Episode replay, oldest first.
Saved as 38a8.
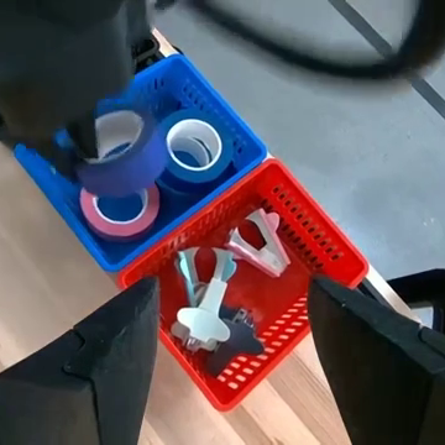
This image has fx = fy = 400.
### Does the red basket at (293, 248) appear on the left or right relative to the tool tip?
Right

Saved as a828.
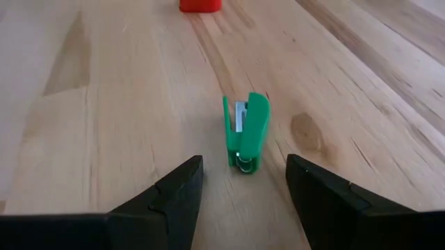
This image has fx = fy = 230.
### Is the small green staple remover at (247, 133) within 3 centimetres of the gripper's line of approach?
Yes

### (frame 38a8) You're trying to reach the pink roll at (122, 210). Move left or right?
Left

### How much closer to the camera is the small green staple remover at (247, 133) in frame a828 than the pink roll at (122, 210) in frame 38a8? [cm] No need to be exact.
22 centimetres

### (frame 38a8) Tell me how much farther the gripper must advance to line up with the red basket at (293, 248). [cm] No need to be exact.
Around 22 centimetres

